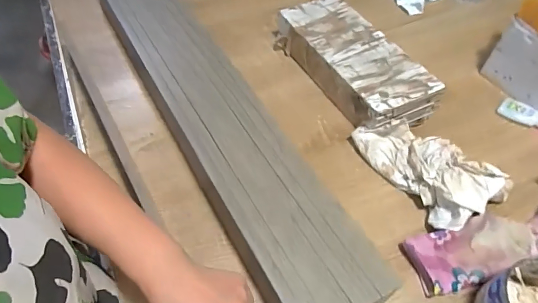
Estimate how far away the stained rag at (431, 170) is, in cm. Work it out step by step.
Endpoints: (356, 128), (458, 230)
True size ≈ 20.4 cm
Apparent size = √((458 − 356)² + (230 − 128)²) = 144 px
Focal length ≈ 380 px
Distance = focal length × true size / apparent size = 380 × 20.4 / 144 = 53.8 cm
